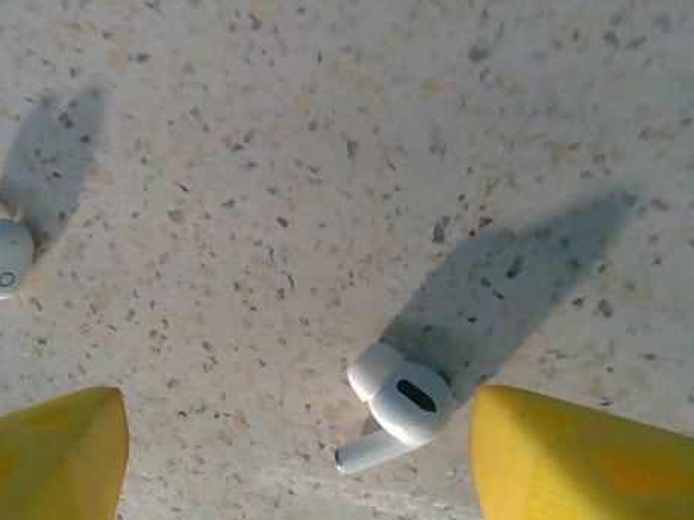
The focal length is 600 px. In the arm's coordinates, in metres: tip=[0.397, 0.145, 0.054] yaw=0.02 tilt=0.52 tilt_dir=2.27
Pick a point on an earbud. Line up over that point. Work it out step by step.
Earbud: pixel (2, 250)
Going straight down, the gripper lands at: (356, 345)
Offset right in the picture ≈ -0.091 m
Offset up in the picture ≈ 0.018 m
Picture right, in the arm's axes = (cos(yaw), sin(yaw)) = (cos(0.02), sin(0.02)) = (1.000, 0.020)
Picture up, in the arm's axes = (-sin(yaw), cos(yaw)) = (-0.020, 1.000)
Move = offset right × picture right + offset up × picture up = -0.091 × (1.000, 0.020) + 0.018 × (-0.020, 1.000) = (-0.091, 0.016) m
Target = tip + move = (0.397, 0.145) + (-0.091, 0.016) = (0.306, 0.161) m
Distance to move = √((-0.091)² + 0.016²) = 0.092 m
Lined up to begin with (within 0.02 m)? 0.092 ≥ 0.02, so no
